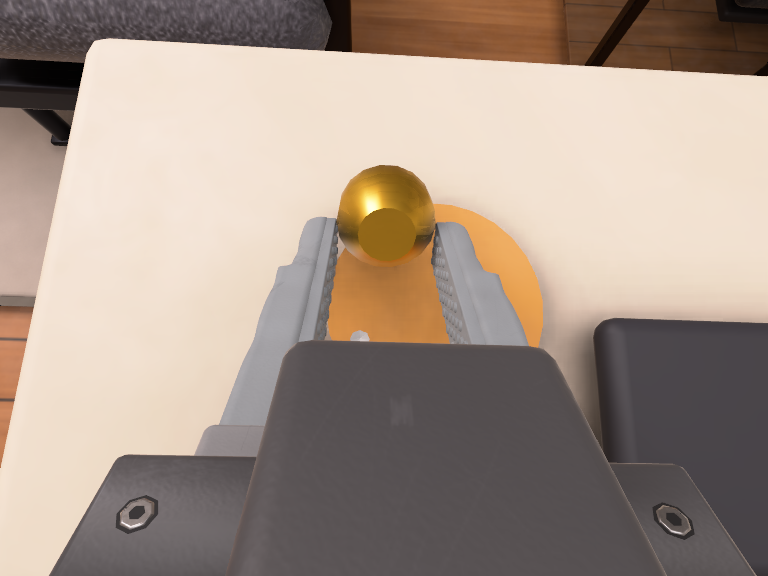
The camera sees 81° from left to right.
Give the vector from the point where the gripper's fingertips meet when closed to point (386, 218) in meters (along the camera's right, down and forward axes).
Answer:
(0.000, -0.005, -0.017)

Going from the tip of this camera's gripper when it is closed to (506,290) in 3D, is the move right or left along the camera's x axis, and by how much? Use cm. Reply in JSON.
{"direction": "right", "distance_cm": 5.4}

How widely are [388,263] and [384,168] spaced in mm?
34

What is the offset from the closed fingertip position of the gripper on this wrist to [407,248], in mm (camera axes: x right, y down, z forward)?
(8, 4, -11)

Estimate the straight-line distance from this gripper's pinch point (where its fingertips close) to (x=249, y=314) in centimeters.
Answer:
7.9

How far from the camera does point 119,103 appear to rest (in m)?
0.227

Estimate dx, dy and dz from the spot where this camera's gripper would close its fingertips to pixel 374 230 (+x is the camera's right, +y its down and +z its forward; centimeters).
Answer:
(-0.4, -0.2, -1.5)

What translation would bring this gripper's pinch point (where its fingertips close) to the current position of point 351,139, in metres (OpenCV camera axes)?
(-0.017, -0.058, 0.061)

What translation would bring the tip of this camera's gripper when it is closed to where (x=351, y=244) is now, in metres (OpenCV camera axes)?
(-0.012, 0.002, -0.007)

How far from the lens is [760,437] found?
6.99 inches

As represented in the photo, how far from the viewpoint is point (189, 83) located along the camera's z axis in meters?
0.231

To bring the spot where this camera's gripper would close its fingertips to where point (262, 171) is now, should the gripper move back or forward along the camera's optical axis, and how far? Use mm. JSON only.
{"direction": "forward", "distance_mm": 55}

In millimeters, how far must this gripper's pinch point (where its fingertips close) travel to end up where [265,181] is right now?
87

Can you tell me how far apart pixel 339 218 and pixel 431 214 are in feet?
0.107

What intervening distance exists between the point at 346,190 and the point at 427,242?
0.035 meters

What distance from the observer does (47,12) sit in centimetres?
67.1

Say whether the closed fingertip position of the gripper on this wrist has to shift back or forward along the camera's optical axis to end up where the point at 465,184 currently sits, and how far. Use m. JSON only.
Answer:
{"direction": "forward", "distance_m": 0.058}

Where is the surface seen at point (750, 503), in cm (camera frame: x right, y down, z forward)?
(14.1, 8.3, 17.2)

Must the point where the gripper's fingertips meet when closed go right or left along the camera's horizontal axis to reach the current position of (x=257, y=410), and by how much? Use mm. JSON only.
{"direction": "left", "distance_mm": 24}

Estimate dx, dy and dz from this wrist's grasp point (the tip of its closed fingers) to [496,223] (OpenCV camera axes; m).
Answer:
(0.055, -0.014, 0.054)
